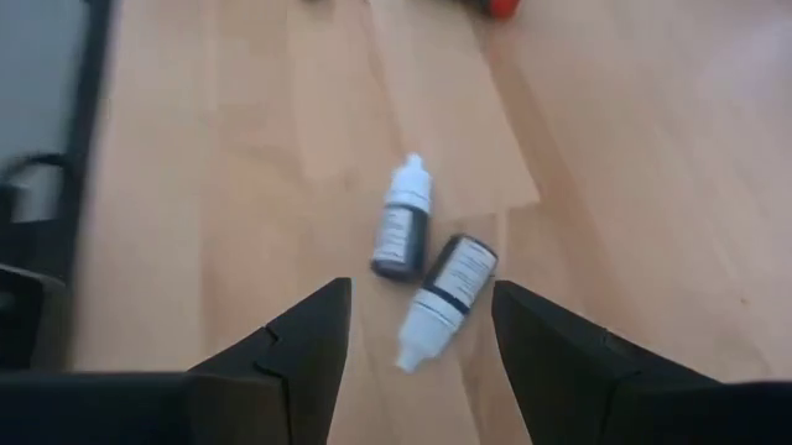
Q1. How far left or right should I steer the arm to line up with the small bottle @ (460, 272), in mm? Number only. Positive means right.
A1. 12

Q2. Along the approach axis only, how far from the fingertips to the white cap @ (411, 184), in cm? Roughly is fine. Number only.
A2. 6

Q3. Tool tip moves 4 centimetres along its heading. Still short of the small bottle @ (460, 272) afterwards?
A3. No.

